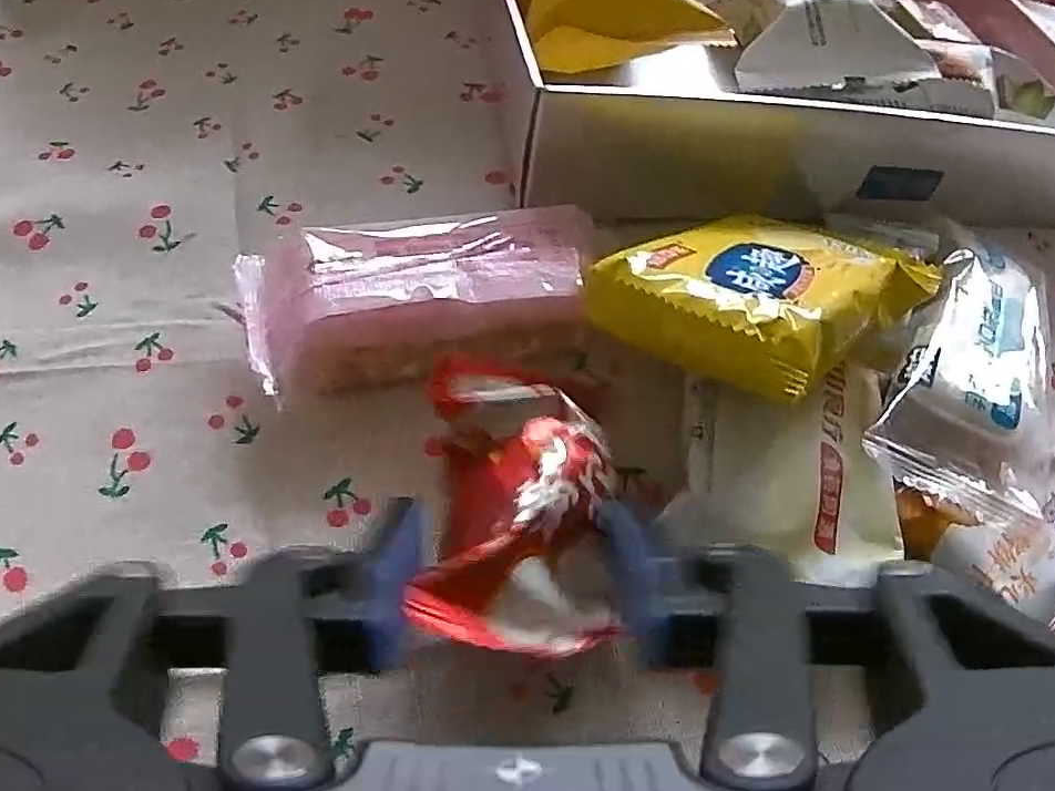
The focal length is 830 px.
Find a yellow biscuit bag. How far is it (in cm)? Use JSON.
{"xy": [753, 304], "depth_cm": 17.3}
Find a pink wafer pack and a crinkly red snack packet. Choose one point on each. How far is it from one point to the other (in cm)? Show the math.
Pink wafer pack: at (346, 308), depth ≈ 18.7 cm
Crinkly red snack packet: at (519, 578), depth ≈ 14.2 cm
Offset across the image ≈ 6.3 cm
Depth offset = 18.7 - 14.2 = 4.5 cm
Straight-line distance = √(offset across the image² + depth offset²) = √(6.3² + 4.5²) = 7.7 cm
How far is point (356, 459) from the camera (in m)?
0.192
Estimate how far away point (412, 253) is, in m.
0.202
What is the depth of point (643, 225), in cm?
25.1
